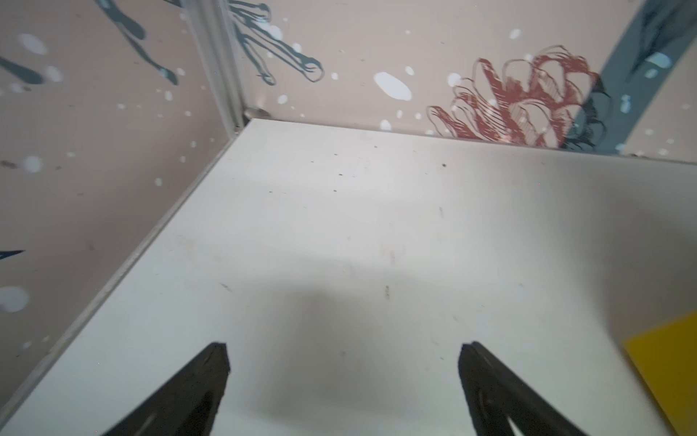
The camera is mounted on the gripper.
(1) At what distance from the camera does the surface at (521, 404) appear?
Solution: 2.5 in
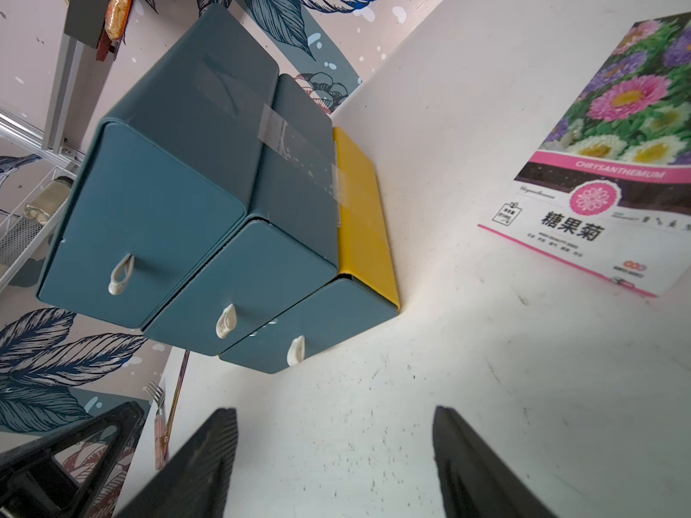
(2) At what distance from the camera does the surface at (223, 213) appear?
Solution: 6.4 in
